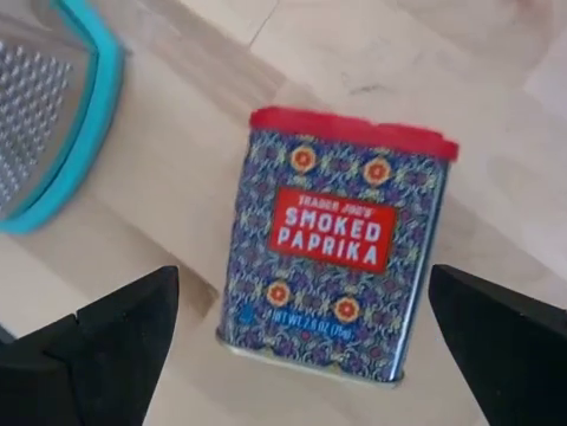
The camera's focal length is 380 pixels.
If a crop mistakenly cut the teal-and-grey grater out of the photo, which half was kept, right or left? Right
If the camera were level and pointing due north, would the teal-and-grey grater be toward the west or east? West
